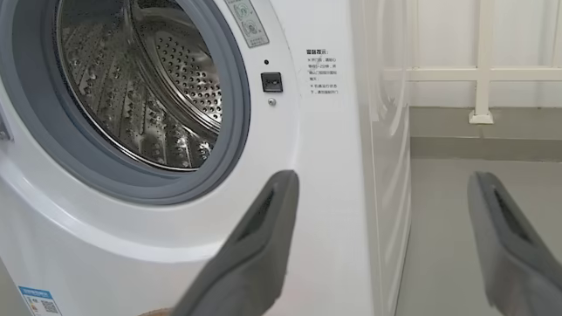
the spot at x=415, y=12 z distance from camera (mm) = 1102
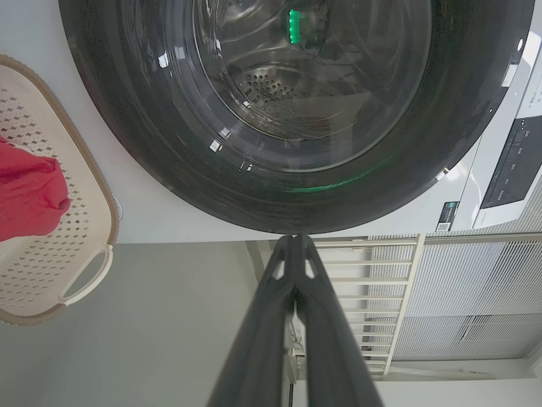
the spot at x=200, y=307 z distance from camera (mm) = 991
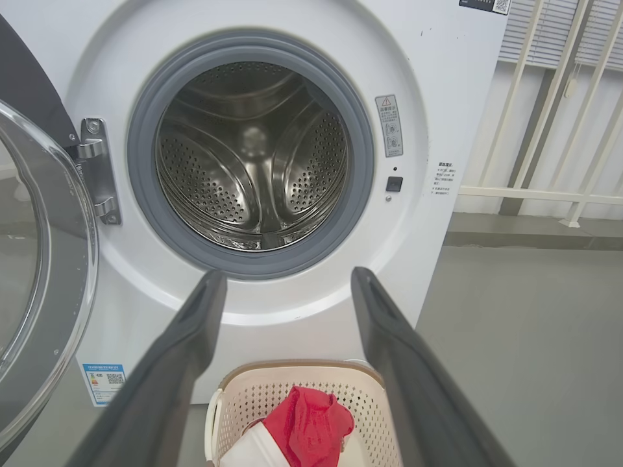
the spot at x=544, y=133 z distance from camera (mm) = 1397
